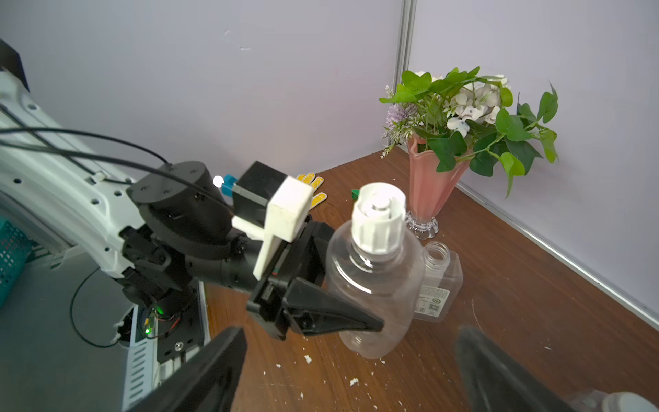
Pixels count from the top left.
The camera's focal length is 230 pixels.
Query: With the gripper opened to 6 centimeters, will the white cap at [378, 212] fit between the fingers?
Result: Yes.
